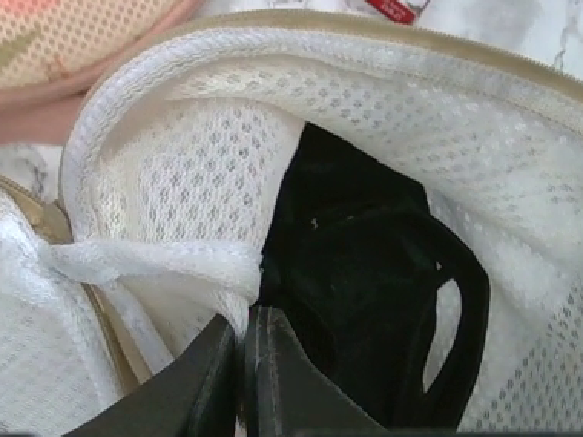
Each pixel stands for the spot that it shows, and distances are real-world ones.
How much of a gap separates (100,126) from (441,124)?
0.09 m

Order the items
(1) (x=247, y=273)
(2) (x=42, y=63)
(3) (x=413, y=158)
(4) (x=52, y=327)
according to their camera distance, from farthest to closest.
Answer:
1. (2) (x=42, y=63)
2. (3) (x=413, y=158)
3. (4) (x=52, y=327)
4. (1) (x=247, y=273)

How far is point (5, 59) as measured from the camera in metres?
0.23

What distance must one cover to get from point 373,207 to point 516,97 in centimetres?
7.3

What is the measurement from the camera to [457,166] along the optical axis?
188 mm

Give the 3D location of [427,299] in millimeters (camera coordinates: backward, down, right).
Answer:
(-244, 30, 50)

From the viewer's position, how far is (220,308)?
0.13 meters

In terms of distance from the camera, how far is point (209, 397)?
0.09 metres

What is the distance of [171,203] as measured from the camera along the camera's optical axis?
142mm

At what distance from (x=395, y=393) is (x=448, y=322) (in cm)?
3.3

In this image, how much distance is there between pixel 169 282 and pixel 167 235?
0.038ft

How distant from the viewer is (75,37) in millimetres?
231

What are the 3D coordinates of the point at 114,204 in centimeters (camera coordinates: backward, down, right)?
(-14.3, -0.3, -3.8)

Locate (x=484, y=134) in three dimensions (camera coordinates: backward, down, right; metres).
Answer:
(-0.180, -0.023, 0.051)

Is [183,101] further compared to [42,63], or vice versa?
[42,63]

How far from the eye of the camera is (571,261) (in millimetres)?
190

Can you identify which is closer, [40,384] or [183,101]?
[183,101]

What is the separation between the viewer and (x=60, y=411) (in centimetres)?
16.8

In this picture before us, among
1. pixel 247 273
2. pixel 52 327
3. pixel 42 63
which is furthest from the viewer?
pixel 42 63

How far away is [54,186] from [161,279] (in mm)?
141

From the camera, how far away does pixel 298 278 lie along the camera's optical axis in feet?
0.77

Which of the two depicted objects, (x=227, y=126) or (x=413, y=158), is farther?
(x=413, y=158)
